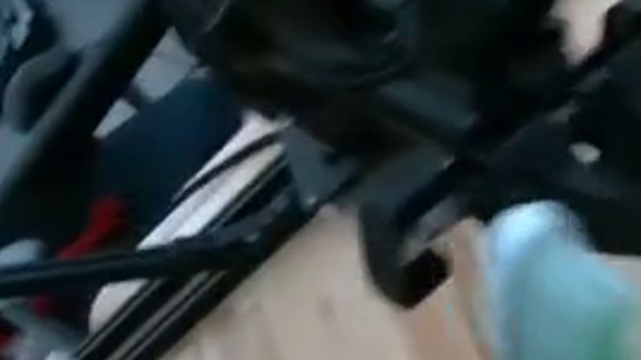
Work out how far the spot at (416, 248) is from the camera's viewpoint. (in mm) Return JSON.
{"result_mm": 264}
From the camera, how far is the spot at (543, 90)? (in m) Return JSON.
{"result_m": 0.284}
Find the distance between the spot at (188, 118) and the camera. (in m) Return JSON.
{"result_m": 1.575}
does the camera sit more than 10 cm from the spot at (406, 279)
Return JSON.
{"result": true}
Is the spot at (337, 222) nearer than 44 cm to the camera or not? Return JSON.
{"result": false}
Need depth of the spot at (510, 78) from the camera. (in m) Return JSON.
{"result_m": 0.283}
